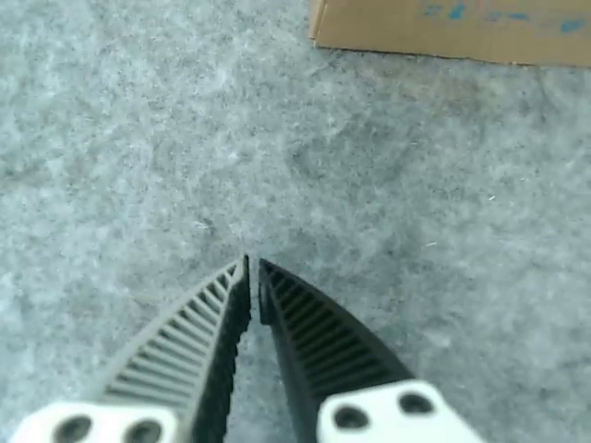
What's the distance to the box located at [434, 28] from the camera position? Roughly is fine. That's 0.18 meters.
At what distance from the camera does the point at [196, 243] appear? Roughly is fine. I'd estimate 0.18 meters.
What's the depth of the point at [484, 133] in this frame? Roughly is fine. It's 0.20 meters away.
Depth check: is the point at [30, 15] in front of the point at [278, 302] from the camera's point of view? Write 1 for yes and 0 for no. 0
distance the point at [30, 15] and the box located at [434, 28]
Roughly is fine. Roughly 0.18 meters.
